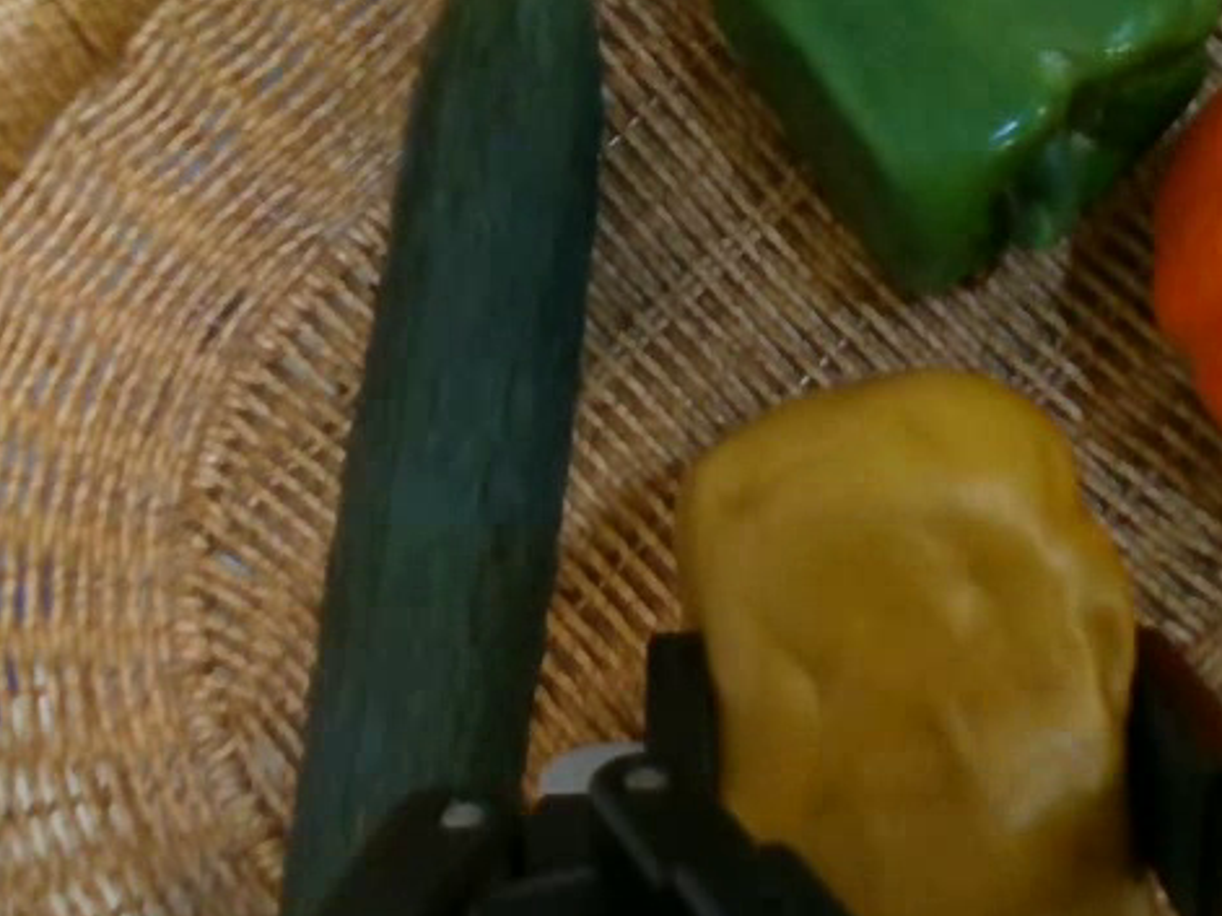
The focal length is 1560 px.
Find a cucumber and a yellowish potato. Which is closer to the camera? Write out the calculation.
Cucumber: at (465, 445), depth ≈ 28.3 cm
Yellowish potato: at (914, 650), depth ≈ 16.4 cm
Comparison: 16.4 < 28.3
Answer: yellowish potato
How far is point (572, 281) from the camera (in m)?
0.302
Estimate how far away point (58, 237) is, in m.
0.315
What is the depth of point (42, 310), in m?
0.316
